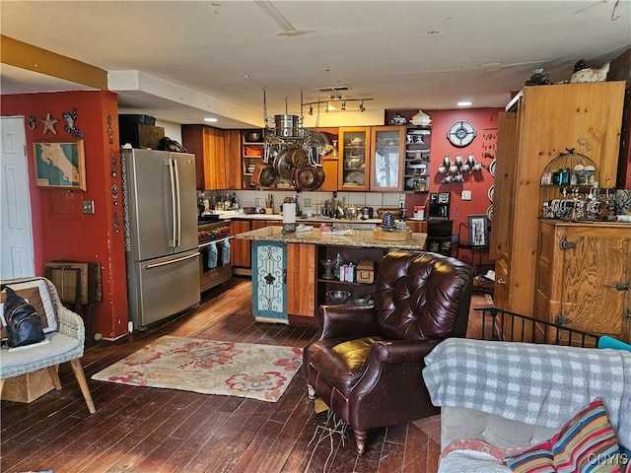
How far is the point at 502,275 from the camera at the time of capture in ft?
12.0

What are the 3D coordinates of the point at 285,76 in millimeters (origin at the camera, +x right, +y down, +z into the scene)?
(-281, -1495, 3881)

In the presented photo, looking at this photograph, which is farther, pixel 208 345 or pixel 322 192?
pixel 322 192

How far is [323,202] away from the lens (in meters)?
6.77

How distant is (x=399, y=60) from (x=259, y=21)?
4.43 ft

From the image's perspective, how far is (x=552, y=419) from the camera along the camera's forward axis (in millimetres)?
1686

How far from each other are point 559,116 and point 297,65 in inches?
80.4

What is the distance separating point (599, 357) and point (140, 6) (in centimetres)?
281

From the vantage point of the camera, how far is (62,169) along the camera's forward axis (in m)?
3.75

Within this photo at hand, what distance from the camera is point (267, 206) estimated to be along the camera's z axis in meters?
6.98

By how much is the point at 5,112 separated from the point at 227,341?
2965 millimetres

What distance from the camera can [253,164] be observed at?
679 cm

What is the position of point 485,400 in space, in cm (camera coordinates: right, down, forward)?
(72, 70, 177)

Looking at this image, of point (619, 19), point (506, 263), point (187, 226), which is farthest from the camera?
point (187, 226)

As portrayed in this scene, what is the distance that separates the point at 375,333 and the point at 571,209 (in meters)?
1.61

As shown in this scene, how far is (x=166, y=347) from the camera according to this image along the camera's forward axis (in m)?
3.72

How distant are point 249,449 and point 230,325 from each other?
2.09 meters

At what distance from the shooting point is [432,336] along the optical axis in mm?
2365

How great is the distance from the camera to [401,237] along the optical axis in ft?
12.9

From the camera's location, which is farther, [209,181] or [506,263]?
[209,181]

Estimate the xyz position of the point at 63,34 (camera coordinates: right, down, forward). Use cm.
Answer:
(-166, -133, 274)

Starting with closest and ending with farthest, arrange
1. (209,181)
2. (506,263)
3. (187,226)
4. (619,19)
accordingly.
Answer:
(619,19), (506,263), (187,226), (209,181)
